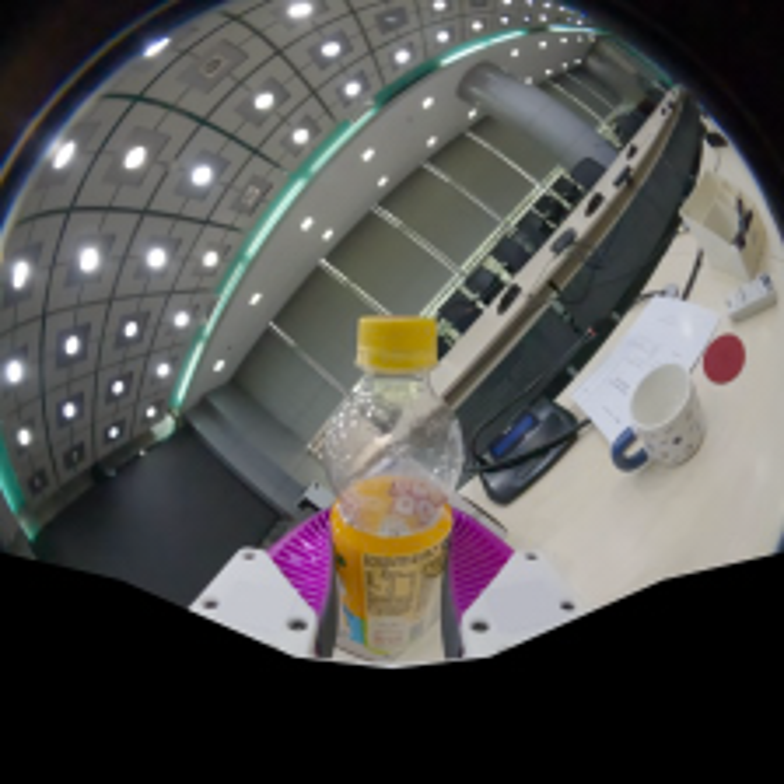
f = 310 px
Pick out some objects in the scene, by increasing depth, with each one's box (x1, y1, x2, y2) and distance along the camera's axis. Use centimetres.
- black chair: [570, 158, 606, 192], 208.0 cm
- black chair: [494, 238, 536, 276], 412.8 cm
- black chair: [514, 214, 556, 256], 422.7 cm
- black chair: [553, 175, 584, 206], 430.6 cm
- black chair: [532, 196, 567, 224], 435.8 cm
- black chair: [438, 294, 483, 332], 444.6 cm
- black chair: [466, 266, 504, 304], 445.7 cm

